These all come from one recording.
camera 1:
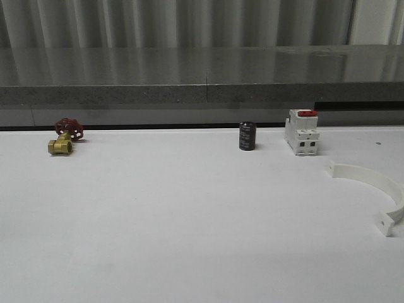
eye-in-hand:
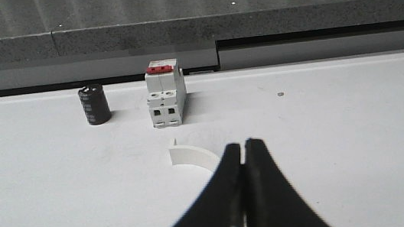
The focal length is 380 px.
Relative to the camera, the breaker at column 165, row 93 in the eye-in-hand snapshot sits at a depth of 461 mm.
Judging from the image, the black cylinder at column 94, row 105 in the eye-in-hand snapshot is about 54 mm long.
